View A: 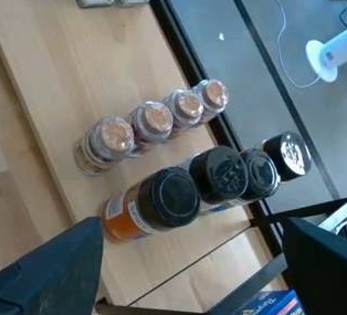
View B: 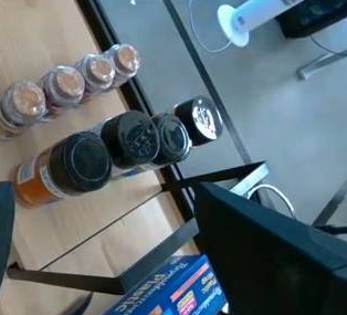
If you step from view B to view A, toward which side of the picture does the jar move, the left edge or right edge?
Right edge
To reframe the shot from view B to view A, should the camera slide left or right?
Left
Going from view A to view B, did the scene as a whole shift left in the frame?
Yes
